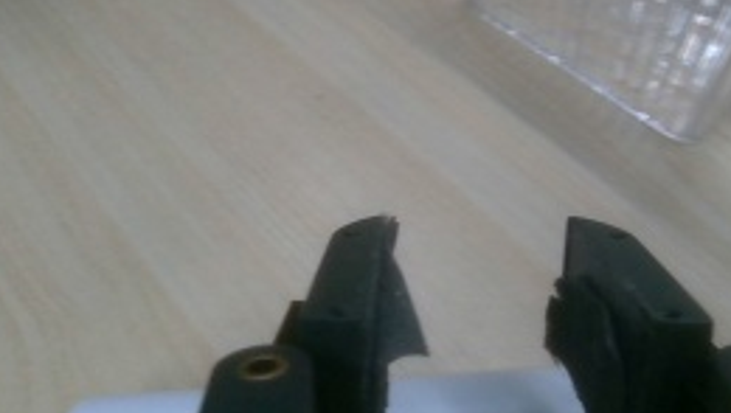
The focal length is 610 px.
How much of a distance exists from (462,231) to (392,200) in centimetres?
2.3

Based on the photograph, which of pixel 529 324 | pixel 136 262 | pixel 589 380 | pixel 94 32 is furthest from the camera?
pixel 94 32

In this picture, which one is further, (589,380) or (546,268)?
(546,268)

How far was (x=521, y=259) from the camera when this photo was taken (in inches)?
6.45

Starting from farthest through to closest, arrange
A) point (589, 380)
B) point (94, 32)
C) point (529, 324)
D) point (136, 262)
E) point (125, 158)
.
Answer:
point (94, 32)
point (125, 158)
point (136, 262)
point (529, 324)
point (589, 380)

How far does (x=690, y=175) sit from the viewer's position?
17.3cm

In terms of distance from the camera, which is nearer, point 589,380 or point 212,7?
point 589,380

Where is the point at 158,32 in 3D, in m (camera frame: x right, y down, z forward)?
(-0.074, -0.063, 0.229)

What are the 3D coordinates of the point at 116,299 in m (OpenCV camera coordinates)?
(-0.067, 0.025, 0.170)

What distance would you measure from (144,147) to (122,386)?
77 millimetres

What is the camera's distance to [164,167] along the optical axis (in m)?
0.194

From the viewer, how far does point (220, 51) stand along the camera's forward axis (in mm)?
220

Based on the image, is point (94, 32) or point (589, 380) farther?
point (94, 32)

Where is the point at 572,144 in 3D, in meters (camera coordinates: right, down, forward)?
(0.064, -0.019, 0.183)

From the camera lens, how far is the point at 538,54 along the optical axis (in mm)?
204

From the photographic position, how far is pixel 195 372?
0.514 feet

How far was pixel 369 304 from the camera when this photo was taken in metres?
0.076

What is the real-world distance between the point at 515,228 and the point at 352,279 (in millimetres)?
97

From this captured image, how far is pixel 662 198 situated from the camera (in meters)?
0.170

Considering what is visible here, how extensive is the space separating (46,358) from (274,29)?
129 millimetres

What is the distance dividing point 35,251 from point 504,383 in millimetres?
138

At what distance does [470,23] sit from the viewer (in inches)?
8.50

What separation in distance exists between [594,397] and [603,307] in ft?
0.042
